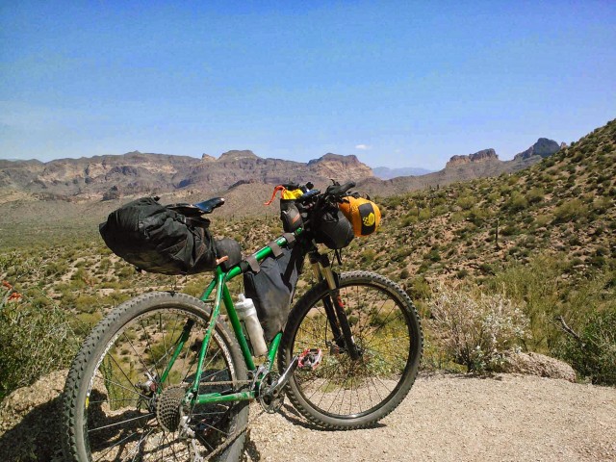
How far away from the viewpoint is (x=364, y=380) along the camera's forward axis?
149 inches

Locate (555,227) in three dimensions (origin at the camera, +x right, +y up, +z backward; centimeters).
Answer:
(1125, 15, -1936)

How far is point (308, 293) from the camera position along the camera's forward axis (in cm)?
319

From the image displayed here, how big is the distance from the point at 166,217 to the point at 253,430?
5.55 feet

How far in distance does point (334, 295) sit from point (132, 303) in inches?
60.4

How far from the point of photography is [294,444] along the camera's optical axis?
2996 mm

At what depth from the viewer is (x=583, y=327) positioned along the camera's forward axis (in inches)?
236

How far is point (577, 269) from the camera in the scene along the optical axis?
1457 centimetres

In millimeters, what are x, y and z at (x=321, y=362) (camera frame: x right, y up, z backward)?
(121, -1141, -3703)

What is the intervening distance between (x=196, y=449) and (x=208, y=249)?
3.83 ft

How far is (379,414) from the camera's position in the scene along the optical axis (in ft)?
11.0

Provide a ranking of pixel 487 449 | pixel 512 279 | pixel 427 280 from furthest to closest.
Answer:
pixel 427 280, pixel 512 279, pixel 487 449

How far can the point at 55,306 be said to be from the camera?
3.94 meters

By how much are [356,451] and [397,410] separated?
2.43 ft

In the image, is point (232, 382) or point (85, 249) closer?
point (232, 382)

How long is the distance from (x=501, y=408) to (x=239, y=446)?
2174 mm

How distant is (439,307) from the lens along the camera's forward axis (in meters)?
5.05

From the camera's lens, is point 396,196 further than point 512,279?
Yes

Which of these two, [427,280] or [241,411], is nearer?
[241,411]

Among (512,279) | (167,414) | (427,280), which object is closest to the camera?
(167,414)

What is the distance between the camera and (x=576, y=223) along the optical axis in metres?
18.7

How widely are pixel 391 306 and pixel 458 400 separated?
97 centimetres

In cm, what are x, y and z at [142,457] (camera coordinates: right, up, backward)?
(-100, -138, -259)
